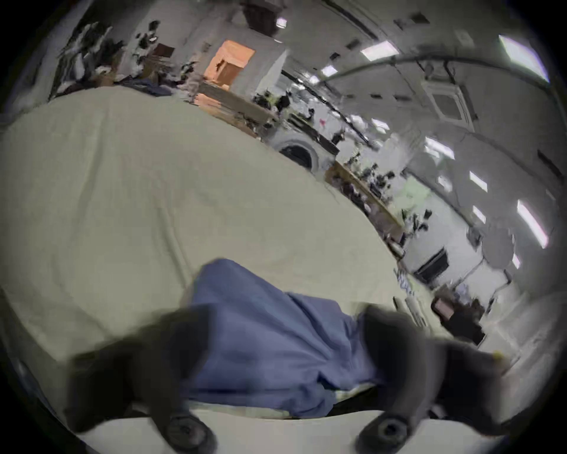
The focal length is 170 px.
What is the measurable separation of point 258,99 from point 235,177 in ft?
8.30

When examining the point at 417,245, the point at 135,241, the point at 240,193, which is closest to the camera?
the point at 135,241

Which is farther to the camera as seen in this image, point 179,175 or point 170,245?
point 179,175

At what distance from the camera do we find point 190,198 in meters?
0.26

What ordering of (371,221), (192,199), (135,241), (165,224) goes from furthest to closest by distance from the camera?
(371,221)
(192,199)
(165,224)
(135,241)

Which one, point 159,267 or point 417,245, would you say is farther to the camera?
point 417,245

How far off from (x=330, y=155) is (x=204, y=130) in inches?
47.21

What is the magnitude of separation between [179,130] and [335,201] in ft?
2.63

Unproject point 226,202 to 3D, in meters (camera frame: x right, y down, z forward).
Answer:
(-0.112, -0.049, 0.311)

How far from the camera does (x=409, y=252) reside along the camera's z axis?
377.4cm

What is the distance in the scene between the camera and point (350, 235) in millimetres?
650

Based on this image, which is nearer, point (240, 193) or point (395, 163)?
point (240, 193)

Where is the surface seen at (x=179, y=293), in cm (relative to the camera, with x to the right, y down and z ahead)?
(-11.4, 7.1, 15.1)

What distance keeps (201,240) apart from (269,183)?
33.3 cm

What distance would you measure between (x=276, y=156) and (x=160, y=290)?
0.85 m

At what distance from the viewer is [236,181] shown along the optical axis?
39.3 cm

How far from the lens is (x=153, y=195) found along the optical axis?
0.21m

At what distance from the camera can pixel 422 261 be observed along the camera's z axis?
11.643 feet

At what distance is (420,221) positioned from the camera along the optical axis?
3165 mm

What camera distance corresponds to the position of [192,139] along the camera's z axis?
0.41 metres

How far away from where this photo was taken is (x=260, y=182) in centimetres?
47.1

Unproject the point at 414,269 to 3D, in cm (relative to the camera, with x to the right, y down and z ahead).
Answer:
(366.6, 118.1, 369.2)

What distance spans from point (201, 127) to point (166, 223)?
0.53 meters
